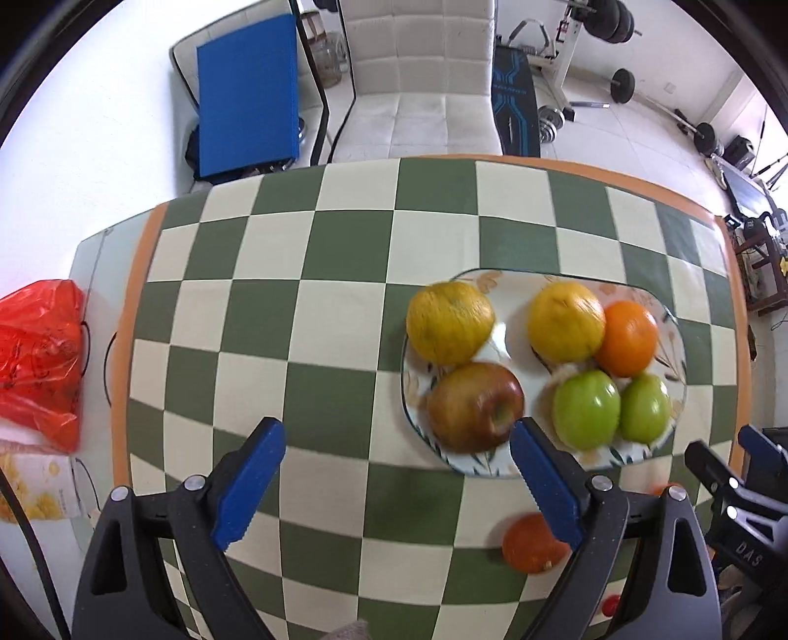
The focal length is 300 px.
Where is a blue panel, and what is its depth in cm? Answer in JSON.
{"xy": [246, 94], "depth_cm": 51.2}
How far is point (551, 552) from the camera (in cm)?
15.8
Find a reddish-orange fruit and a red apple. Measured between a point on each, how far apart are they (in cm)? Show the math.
Reddish-orange fruit: at (532, 544), depth ~ 16.7 cm
Red apple: at (476, 406), depth ~ 17.0 cm
Difference in the image plane ~ 12.5 cm
Depth difference = 17.0 - 16.7 = 0.3 cm
Straight-line distance = sqrt(difference in the image plane**2 + depth difference**2) = sqrt(12.5**2 + 0.3**2) = 12.5 cm
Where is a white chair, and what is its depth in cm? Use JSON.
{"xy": [419, 79], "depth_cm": 63.0}
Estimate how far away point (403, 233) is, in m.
0.27
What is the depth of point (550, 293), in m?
0.18
